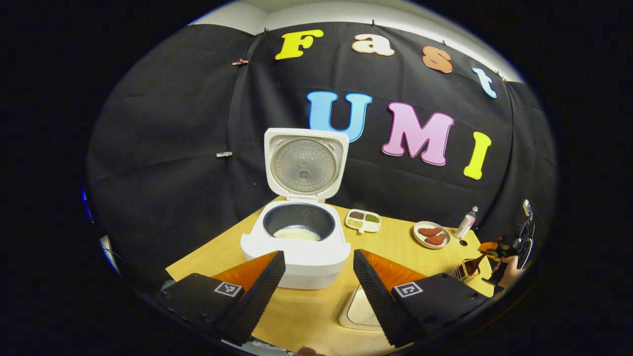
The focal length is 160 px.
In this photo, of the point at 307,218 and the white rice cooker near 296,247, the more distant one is the point at 307,218.
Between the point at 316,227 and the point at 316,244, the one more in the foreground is the point at 316,244.
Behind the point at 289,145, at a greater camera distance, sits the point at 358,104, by 27 cm.
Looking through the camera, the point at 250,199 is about 100 cm away.
